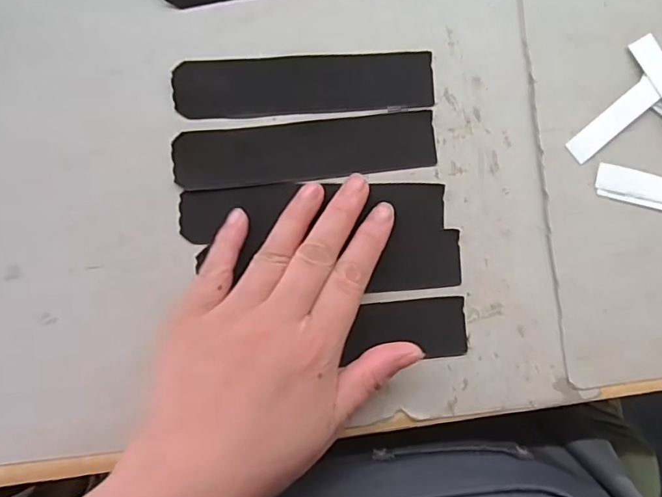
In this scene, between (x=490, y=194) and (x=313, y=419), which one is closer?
(x=313, y=419)

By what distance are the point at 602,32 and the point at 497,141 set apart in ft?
0.306

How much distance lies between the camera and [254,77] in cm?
29.0

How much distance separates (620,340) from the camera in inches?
11.05

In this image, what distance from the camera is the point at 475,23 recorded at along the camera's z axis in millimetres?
291

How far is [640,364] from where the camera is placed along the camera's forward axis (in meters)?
0.280

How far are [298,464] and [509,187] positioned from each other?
0.596 feet

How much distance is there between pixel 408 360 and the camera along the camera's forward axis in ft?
0.829

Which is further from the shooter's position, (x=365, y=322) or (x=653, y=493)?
(x=653, y=493)

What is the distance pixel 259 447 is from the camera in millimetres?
231

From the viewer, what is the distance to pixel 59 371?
0.285 meters

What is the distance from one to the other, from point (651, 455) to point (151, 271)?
1.306ft

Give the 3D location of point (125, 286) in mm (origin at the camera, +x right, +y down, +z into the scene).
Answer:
(-104, 19, 286)

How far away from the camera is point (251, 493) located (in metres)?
0.232

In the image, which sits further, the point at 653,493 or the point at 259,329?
the point at 653,493

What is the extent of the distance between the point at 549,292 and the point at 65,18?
0.998ft

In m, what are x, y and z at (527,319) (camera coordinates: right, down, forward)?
(0.111, 0.039, 0.283)

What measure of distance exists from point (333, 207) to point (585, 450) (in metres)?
0.238

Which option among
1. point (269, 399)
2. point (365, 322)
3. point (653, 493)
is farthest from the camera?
point (653, 493)

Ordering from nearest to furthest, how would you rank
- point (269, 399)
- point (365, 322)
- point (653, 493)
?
point (269, 399) < point (365, 322) < point (653, 493)

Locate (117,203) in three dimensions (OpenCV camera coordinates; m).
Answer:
(-0.111, -0.024, 0.289)

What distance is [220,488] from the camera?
0.224 m

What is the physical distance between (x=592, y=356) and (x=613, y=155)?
0.117m
